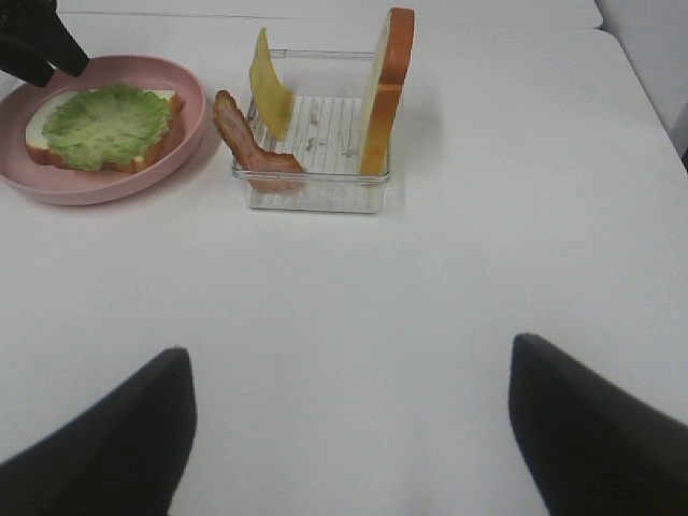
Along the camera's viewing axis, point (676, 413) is 0.357 m out.
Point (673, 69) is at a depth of 0.533 m.
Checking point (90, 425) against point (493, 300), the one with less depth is point (90, 425).
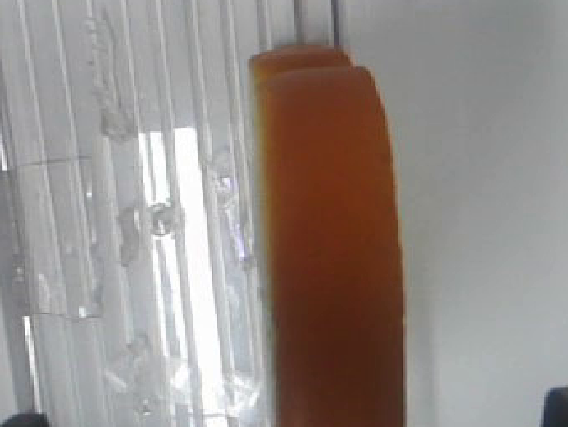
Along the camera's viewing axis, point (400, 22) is 0.248 m out.
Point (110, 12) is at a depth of 0.261 m.
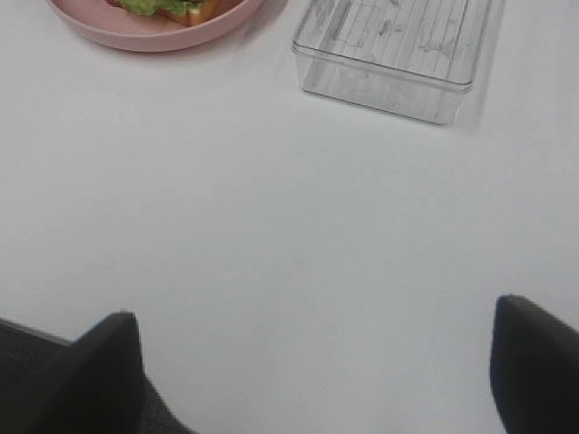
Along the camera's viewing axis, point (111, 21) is 0.488 m out.
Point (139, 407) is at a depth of 0.121 m.
